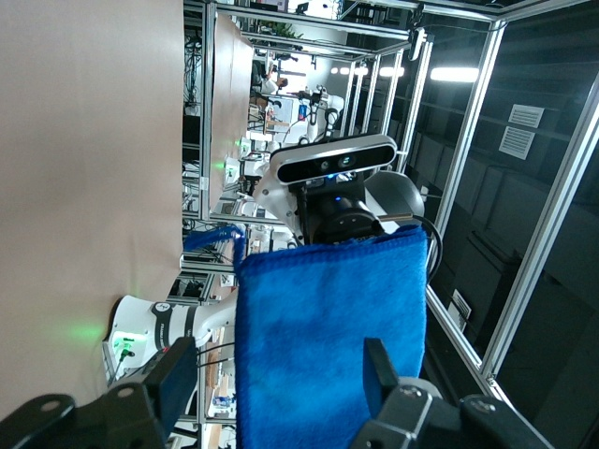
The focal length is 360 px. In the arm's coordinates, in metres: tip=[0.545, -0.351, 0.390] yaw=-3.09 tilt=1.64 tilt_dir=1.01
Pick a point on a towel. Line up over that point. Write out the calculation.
Towel: at (328, 319)
Going straight down, the gripper lands: left of the image
Offset right in the image ≈ -0.019 m (measured parallel to the ground, though from here the point appears right of the landing spot)
Offset up in the image ≈ -0.040 m
Image right, in the arm's axes = (cos(yaw), sin(yaw)) = (cos(-3.09), sin(-3.09)) = (-0.999, -0.052)
Image up, in the arm's axes = (-sin(yaw), cos(yaw)) = (0.052, -0.999)
Move = offset right × image right + offset up × image up = -0.019 × (-0.999, -0.052) + (-0.040) × (0.052, -0.999) = (0.017, 0.041) m
Target = tip + move = (0.545, -0.351) + (0.017, 0.041) = (0.562, -0.310) m
Distance to move = √(0.017² + 0.041²) = 0.044 m
Lined up already (within 0.02 m)? 0.044 ≥ 0.02, so no
